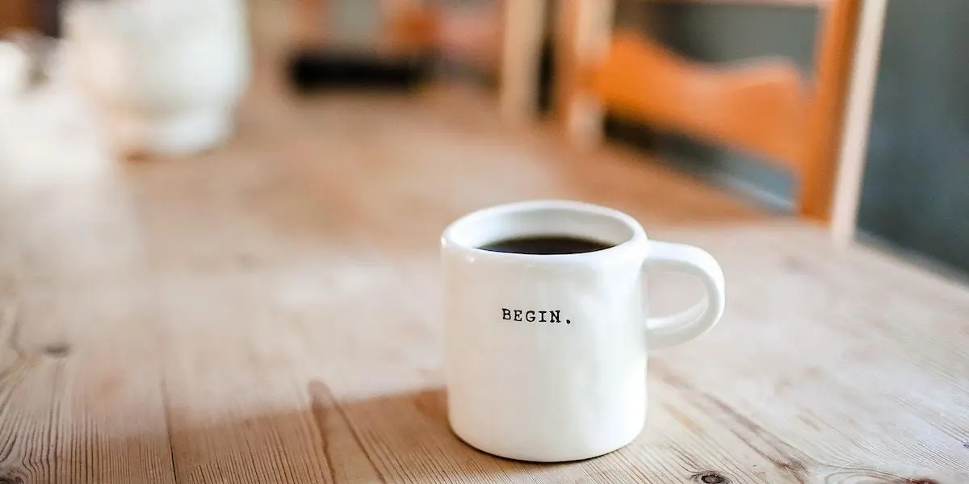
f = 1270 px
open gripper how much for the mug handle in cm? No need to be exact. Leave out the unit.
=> 4
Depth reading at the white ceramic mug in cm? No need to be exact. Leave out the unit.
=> 52
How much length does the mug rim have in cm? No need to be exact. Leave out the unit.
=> 9
